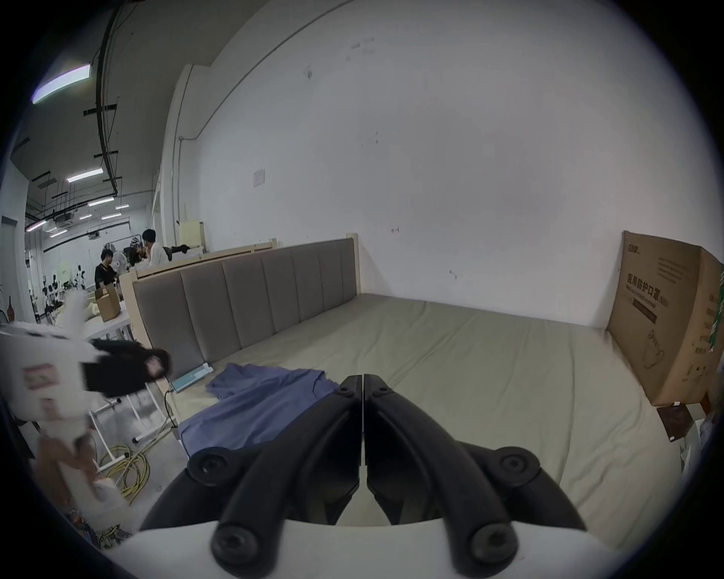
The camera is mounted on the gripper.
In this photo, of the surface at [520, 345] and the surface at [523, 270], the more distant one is the surface at [523, 270].
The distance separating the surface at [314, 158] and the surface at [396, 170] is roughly 676 millimeters.
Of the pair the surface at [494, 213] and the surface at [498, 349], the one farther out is the surface at [494, 213].
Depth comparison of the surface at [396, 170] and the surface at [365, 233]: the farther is the surface at [365, 233].
